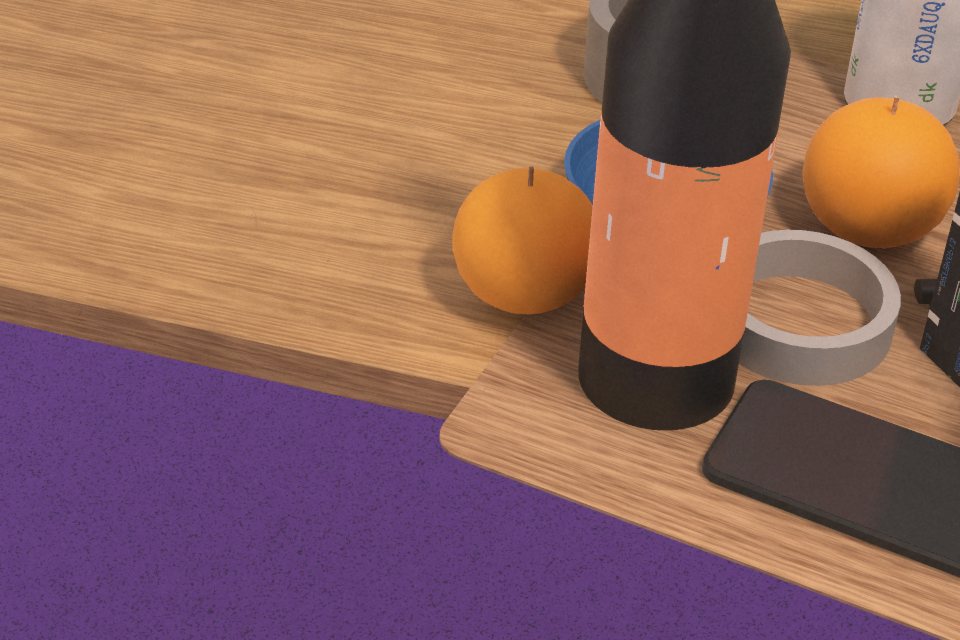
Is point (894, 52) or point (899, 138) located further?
point (894, 52)

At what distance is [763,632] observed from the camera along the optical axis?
1.85 metres

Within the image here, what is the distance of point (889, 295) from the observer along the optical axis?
2.859 ft

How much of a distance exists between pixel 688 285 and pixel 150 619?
1.20 meters

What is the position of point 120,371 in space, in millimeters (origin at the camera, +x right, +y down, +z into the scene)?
(-432, 62, 2128)

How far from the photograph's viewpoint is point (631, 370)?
80.9 cm

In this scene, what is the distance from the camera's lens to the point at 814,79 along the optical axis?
106.6 cm

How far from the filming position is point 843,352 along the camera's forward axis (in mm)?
843

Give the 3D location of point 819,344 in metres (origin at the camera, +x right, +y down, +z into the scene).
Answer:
(0.161, 0.012, 0.841)

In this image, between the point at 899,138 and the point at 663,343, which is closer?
the point at 663,343

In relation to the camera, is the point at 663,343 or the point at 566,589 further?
the point at 566,589

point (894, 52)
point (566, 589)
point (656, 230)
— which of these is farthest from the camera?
point (566, 589)

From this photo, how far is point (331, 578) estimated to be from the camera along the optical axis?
188.8cm

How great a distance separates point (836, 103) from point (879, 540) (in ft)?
1.17

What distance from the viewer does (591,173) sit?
0.96 meters

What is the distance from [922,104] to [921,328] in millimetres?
175

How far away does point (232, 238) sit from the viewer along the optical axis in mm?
932

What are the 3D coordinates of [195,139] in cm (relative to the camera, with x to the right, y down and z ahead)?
(-16.1, -10.2, 100.1)

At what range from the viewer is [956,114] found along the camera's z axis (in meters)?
1.04

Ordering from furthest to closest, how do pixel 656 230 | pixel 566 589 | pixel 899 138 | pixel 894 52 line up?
pixel 566 589 → pixel 894 52 → pixel 899 138 → pixel 656 230

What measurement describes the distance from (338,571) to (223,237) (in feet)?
3.32

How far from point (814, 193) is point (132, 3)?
0.46 metres

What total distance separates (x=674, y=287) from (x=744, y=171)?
2.50 inches
